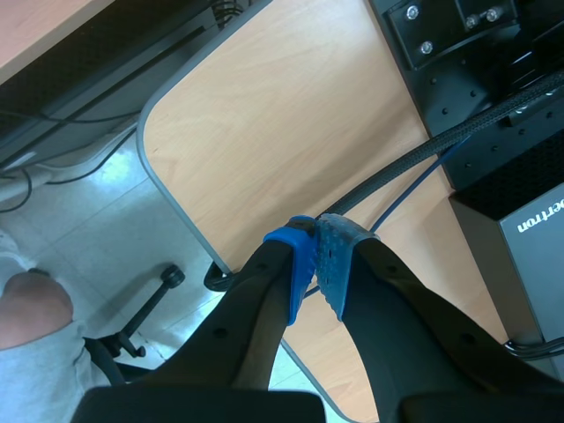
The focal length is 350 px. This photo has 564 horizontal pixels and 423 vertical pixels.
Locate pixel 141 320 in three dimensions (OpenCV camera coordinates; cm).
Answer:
(-43.6, 31.1, 104.8)

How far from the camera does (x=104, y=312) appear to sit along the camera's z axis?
3.843ft

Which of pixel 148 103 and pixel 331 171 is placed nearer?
pixel 148 103

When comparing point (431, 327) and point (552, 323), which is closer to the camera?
point (431, 327)

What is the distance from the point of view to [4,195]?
95.2 centimetres

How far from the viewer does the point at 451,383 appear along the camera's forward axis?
62mm

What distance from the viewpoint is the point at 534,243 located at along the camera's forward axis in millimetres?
296

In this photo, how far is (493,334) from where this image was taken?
0.42 m

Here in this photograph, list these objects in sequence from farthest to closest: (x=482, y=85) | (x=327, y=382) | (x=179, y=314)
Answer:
(x=179, y=314) → (x=327, y=382) → (x=482, y=85)

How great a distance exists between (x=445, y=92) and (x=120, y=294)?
3.795 feet

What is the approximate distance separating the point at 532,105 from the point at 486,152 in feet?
0.18

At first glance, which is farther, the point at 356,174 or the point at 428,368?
the point at 356,174

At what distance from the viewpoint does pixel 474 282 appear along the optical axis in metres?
0.40

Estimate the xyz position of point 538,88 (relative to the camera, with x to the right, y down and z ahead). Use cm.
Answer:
(19.1, -9.7, 25.8)

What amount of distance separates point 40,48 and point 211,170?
179mm

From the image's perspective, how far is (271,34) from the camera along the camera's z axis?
28.9cm

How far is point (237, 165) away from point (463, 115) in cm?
21.8

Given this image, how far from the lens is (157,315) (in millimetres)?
1200

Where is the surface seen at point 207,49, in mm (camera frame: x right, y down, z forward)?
(-65, -141, 287)

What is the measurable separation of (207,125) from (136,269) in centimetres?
96.1

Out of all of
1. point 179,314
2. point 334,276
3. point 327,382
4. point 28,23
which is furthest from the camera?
point 179,314

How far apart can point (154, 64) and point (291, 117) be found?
0.31m

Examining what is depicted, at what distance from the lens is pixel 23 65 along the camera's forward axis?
303mm
